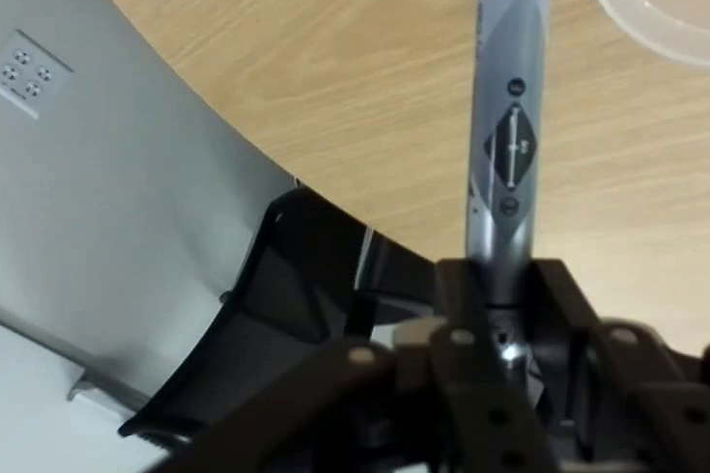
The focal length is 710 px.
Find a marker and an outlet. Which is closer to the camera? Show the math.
Marker: at (508, 121), depth ≈ 15.0 cm
Outlet: at (26, 73), depth ≈ 130.0 cm
Comparison: 15.0 < 130.0
Closer to the camera: marker
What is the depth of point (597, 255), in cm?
58.4
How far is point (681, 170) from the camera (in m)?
0.456
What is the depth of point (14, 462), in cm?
119.4
